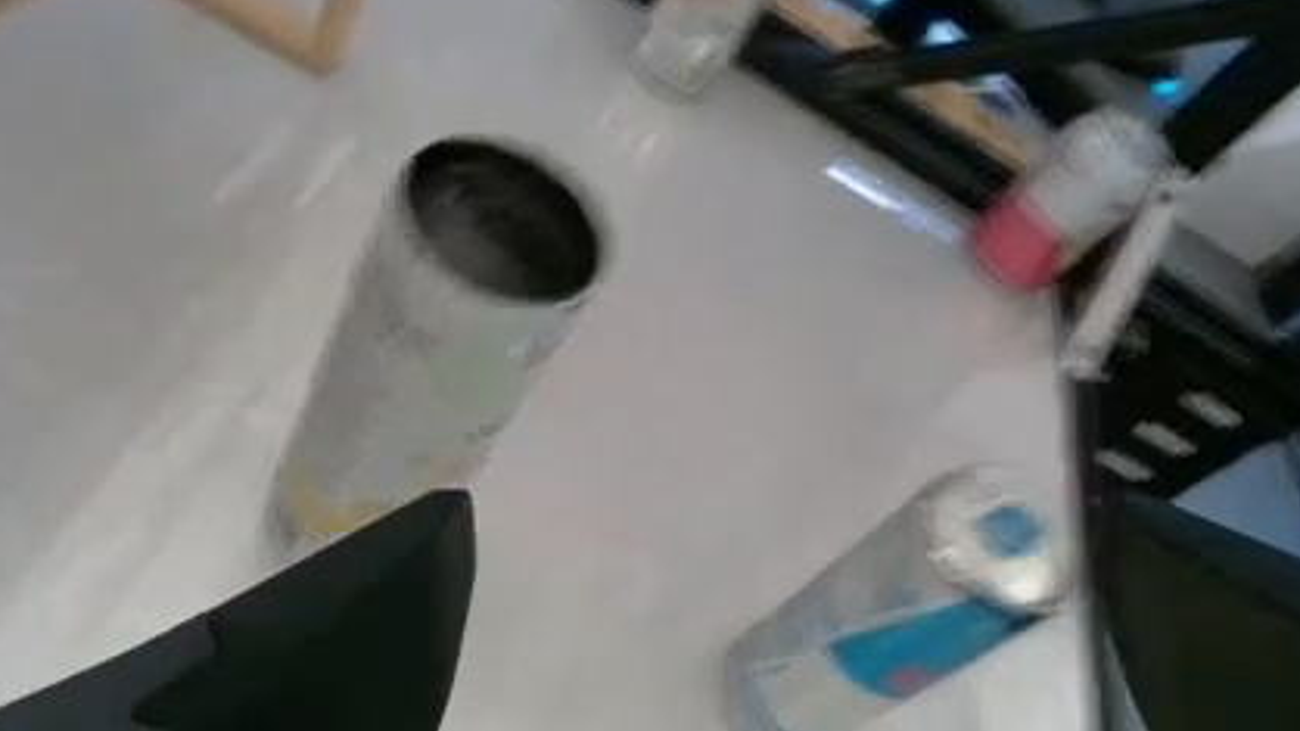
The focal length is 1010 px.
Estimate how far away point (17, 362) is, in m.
0.325
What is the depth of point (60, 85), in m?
0.399
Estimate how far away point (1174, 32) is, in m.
0.622
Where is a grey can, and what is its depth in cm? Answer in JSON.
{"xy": [446, 346], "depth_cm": 24.4}
